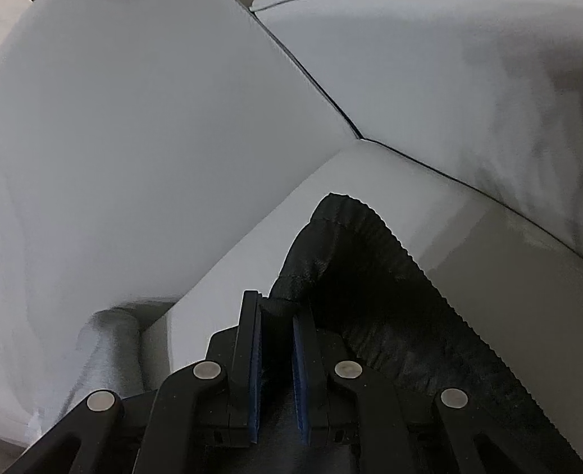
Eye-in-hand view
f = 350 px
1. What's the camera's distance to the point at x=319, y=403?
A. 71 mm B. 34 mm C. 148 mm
A. 71 mm
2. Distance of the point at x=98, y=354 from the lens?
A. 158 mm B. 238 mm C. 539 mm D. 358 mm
D. 358 mm
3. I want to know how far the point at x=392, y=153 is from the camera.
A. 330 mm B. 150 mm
A. 330 mm
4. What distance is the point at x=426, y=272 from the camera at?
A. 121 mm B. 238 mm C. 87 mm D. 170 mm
B. 238 mm
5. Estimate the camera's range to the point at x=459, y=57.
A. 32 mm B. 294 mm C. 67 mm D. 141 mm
D. 141 mm
